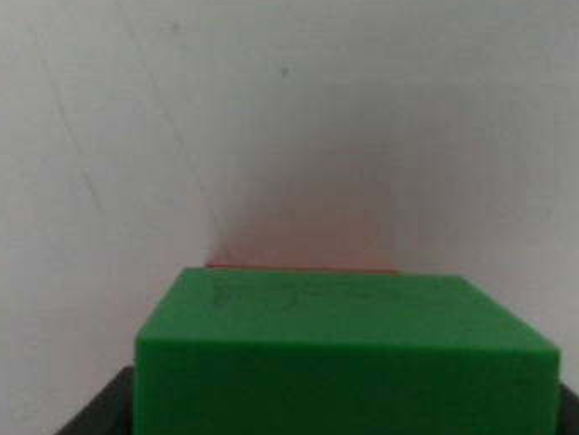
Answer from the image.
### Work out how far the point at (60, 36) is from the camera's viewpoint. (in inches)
7.5 in.

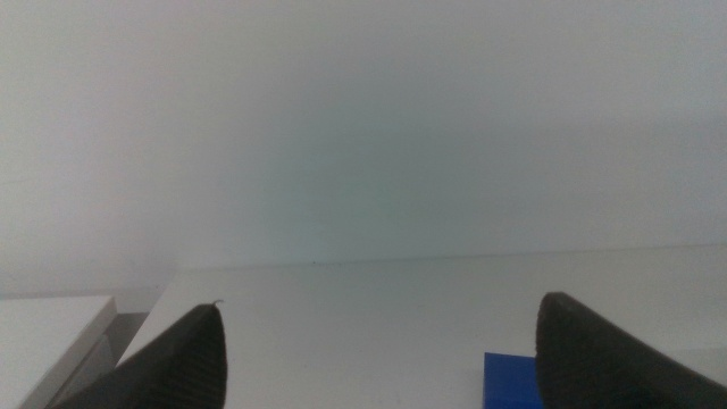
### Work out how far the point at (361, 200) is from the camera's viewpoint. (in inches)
24.7 in.

